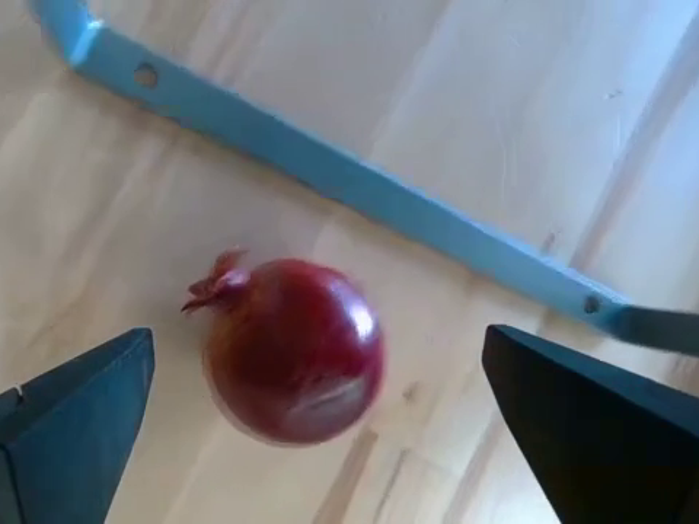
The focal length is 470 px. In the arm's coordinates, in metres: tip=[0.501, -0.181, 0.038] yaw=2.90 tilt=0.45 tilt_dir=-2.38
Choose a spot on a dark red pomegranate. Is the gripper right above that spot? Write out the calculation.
Dark red pomegranate: pixel (294, 348)
Where the gripper would land: (329, 342)
Gap right in the image ≈ -0.009 m
Gap up in the image ≈ -0.001 m
Image right, in the arm's axes = (cos(yaw), sin(yaw)) = (cos(2.90), sin(2.90)) = (-0.971, 0.239)
Image up, in the arm's axes = (-sin(yaw), cos(yaw)) = (-0.239, -0.971)
Move = gap right × image right + gap up × image up = -0.009 × (-0.971, 0.239) + (-0.001) × (-0.239, -0.971) = (0.009, -0.001) m
New position = tip + move = (0.501, -0.181) + (0.009, -0.001) = (0.510, -0.182) m
Length of the move = √(0.009² + (-0.001)²) = 0.009 m
Lined up (within 0.02 m)? 0.009 < 0.02, so yes
